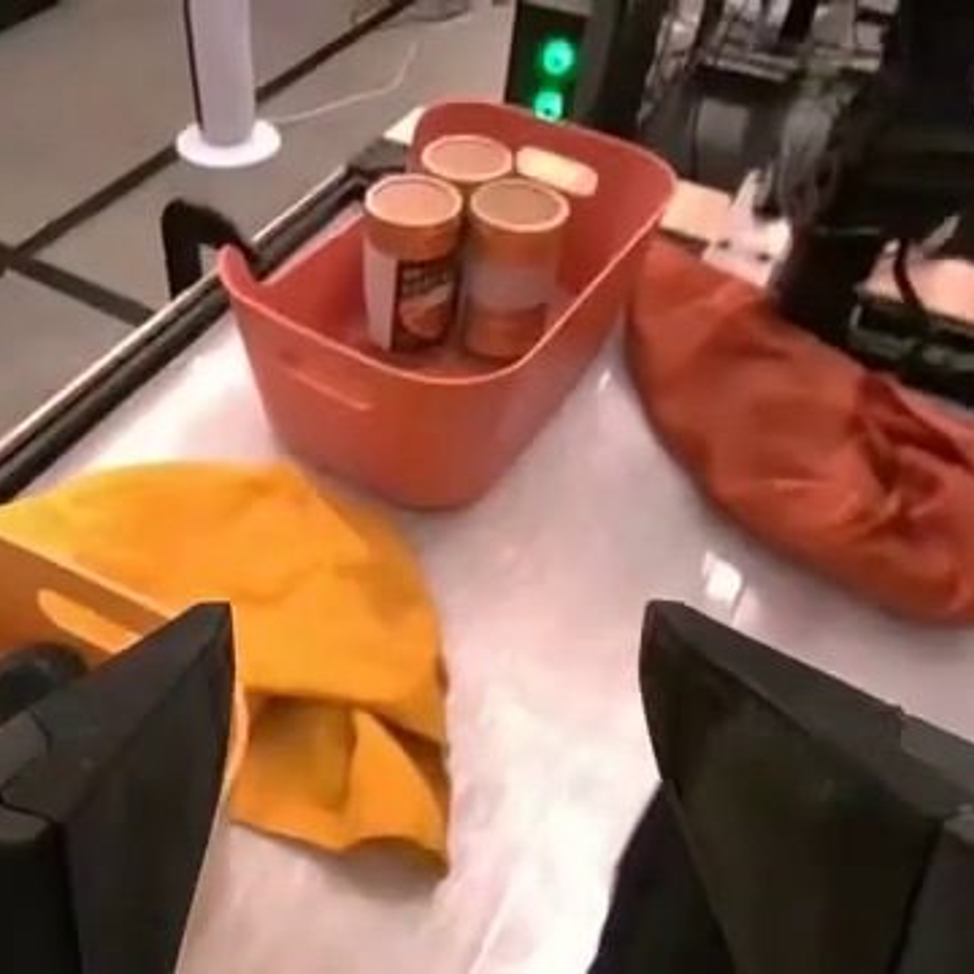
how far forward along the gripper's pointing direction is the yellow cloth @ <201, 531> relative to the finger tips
328 mm
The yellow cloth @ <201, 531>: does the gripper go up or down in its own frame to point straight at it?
down
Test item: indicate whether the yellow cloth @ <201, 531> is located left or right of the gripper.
left
